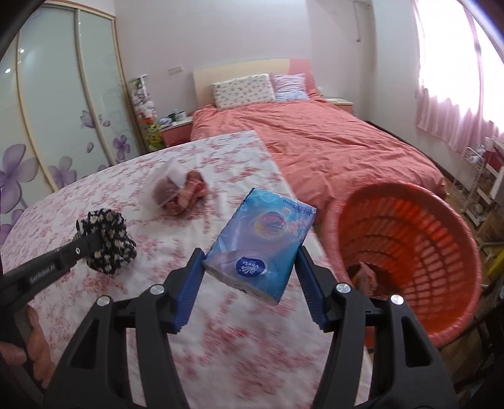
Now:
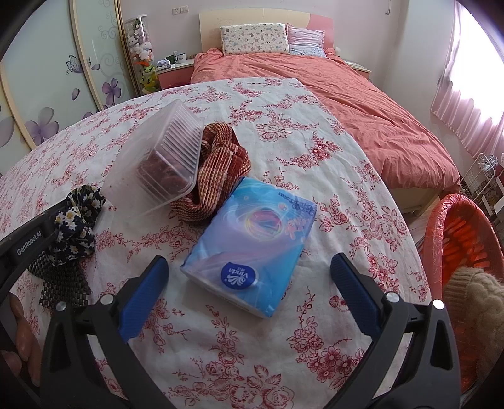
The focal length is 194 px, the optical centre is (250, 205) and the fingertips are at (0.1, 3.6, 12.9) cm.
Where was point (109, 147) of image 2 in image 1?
[132, 184]
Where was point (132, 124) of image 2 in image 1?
[145, 171]
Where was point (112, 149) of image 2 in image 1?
[134, 185]
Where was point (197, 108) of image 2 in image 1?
[184, 160]
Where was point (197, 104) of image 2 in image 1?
[184, 158]
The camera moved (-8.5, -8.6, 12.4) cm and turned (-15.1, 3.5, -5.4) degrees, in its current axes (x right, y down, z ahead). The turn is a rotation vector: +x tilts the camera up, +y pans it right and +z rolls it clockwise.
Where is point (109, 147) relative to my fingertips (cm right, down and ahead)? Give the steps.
Same point in image 1: (132, 184)
Lens distortion: too large to triangulate
Depth by eye ≈ 19.5 cm
Right of the camera ≈ -18.4 cm
Down from the camera ≈ -7.7 cm
From the fingertips = (right, down, depth) − fingertips = (-18.4, -7.7, 19.5) − (0.1, 3.6, 12.9) = (-18.5, -11.3, 6.6) cm
If I closed now, would that point be between the fingertips? no
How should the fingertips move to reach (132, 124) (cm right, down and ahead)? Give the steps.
Same point in image 1: (145, 171)
Lens distortion: too large to triangulate
Depth by eye ≈ 22.3 cm
Right of the camera ≈ -17.1 cm
Down from the camera ≈ -11.7 cm
From the fingertips = (right, down, depth) − fingertips = (-17.1, -11.7, 22.3) − (0.1, 3.6, 12.9) = (-17.2, -15.3, 9.4) cm
If I closed now, would that point be between the fingertips? no
